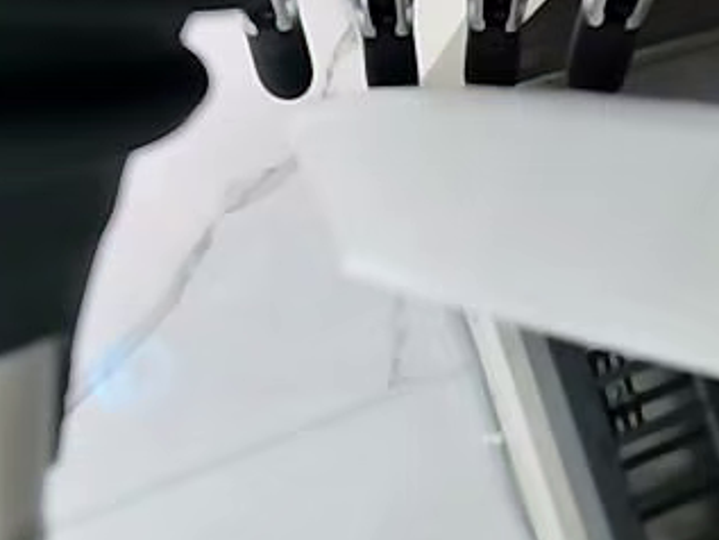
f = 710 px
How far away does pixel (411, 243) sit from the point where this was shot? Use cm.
It's 9.4 cm away.
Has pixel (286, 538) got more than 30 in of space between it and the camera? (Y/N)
N
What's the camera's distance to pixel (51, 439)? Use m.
It's about 0.082 m away.
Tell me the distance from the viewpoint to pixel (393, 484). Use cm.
Somewhere near 47.5 cm.
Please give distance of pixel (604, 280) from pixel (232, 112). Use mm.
Looks like 406 mm.
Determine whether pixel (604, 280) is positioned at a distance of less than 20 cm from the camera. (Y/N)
Y
